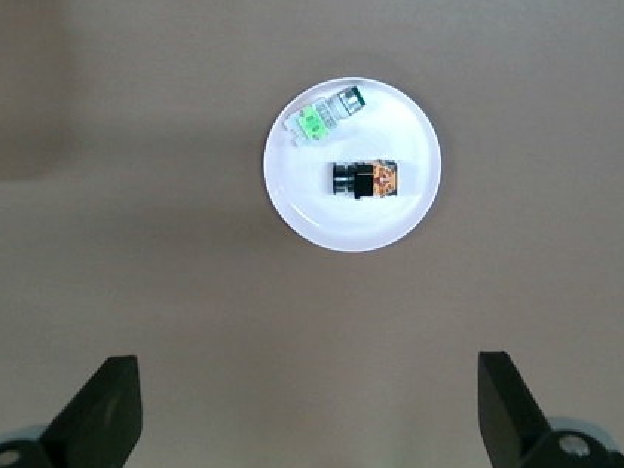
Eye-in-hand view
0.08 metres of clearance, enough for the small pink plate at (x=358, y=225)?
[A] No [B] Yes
[A] No
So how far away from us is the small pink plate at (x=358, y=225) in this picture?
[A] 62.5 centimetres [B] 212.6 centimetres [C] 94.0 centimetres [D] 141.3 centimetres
[A] 62.5 centimetres
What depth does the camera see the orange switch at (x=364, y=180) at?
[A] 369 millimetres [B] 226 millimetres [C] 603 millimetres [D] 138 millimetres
[C] 603 millimetres
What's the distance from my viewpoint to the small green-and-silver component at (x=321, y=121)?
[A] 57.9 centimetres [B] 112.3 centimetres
[A] 57.9 centimetres
